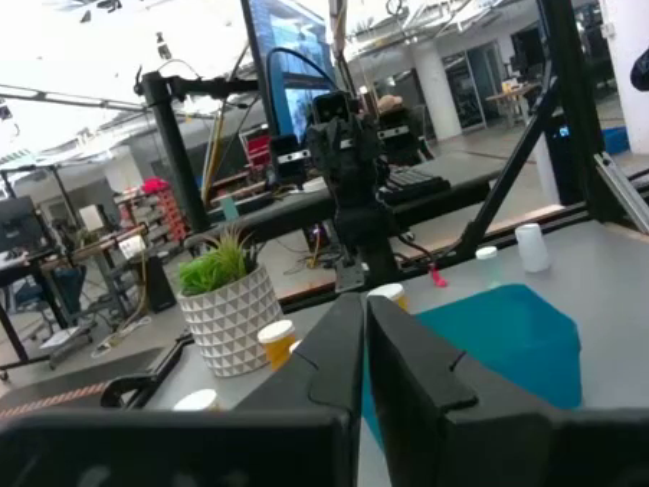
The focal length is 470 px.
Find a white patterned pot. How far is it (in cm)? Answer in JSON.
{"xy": [226, 313], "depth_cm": 50.9}
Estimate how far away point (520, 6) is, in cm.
382.4
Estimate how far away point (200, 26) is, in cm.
391.2
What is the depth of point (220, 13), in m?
3.904
